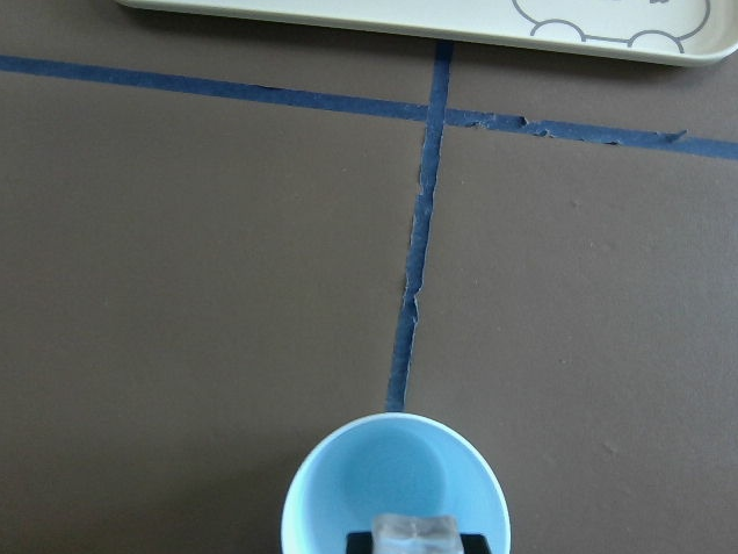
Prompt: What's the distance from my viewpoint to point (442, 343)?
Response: About 275 millimetres from the camera.

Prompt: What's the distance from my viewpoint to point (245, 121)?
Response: About 302 millimetres from the camera.

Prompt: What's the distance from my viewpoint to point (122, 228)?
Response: About 294 millimetres from the camera.

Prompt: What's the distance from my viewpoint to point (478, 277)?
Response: About 281 millimetres from the camera.

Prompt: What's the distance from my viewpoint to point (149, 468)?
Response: About 269 millimetres from the camera.

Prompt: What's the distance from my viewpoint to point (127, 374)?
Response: About 279 millimetres from the camera.

